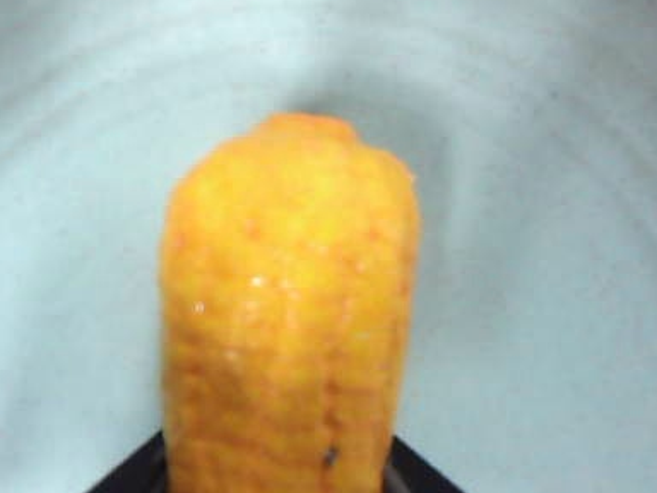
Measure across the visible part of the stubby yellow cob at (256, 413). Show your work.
True size: about 3.3 cm
Endpoints: (165, 413), (394, 413)
Size in the image = 394 - 165 = 229 px
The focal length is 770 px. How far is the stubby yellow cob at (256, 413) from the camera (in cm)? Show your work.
Distance = focal length * true size / size in the image = 770 * 3.3 / 229 = 11.1 cm
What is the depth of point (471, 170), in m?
0.138
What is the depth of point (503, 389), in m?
0.140
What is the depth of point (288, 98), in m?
0.137
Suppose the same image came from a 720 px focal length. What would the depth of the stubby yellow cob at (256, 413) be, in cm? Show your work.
Distance = focal length * true size / size in the image = 720 * 3.3 / 229 = 10.4 cm
